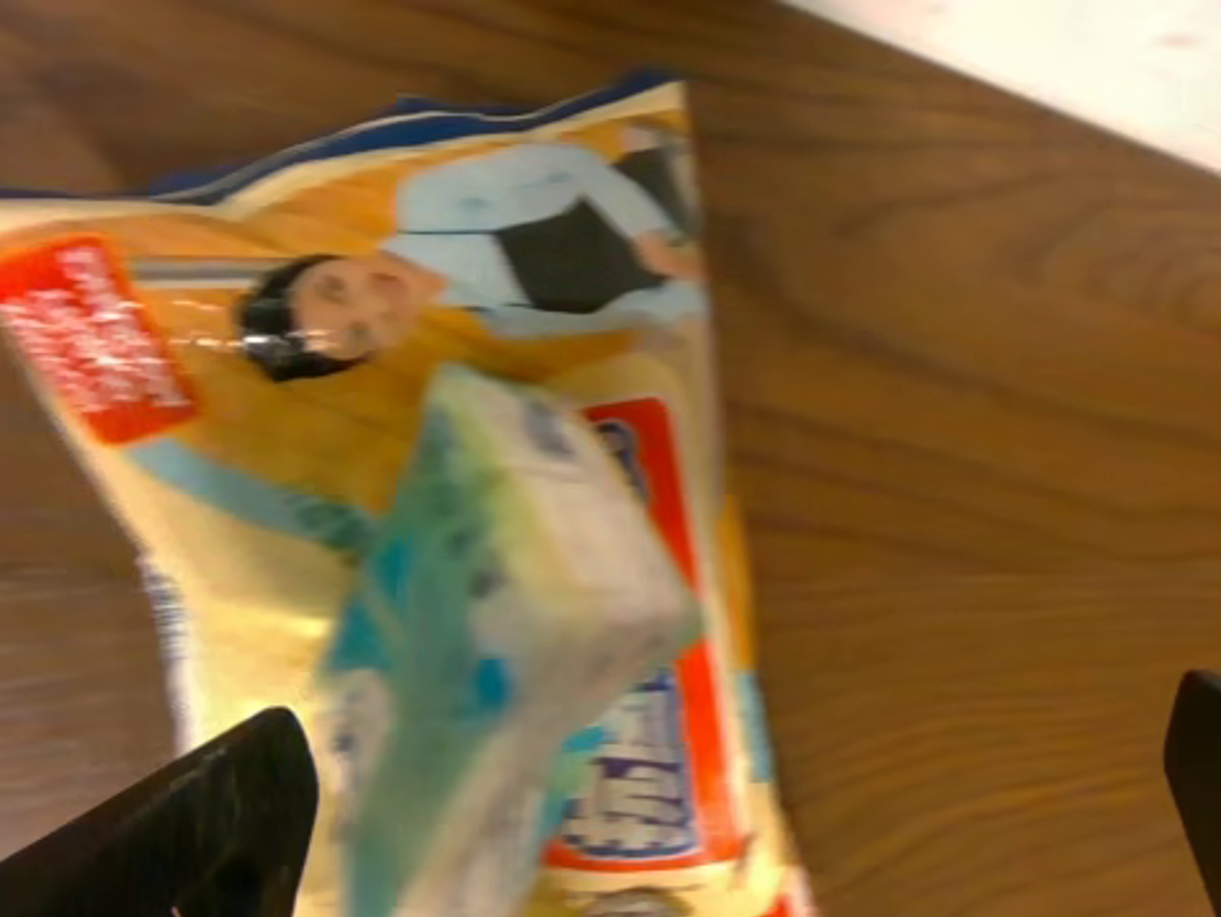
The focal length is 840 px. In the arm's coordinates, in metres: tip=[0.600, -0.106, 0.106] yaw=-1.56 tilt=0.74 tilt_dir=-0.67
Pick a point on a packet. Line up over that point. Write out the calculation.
Packet: pixel (243, 310)
Going straight down, the gripper lands at: (481, 664)
Gap right in the picture ≈ -0.050 m
Gap up in the picture ≈ 0.057 m
Picture right, in the arm's axes = (cos(yaw), sin(yaw)) = (cos(-1.56), sin(-1.56)) = (0.011, -1.000)
Picture up, in the arm's axes = (-sin(yaw), cos(yaw)) = (1.000, 0.011)
Move = gap right · picture right + gap up · picture up = -0.050 · (0.011, -1.000) + 0.057 · (1.000, 0.011) = (0.056, 0.051) m
Goal = tip + move = (0.600, -0.106) + (0.056, 0.051) = (0.656, -0.055) m
Length of the move = √(0.056² + 0.051²) = 0.076 m
Lined up before moving (within 0.02 m)? 0.076 ≥ 0.02, so no
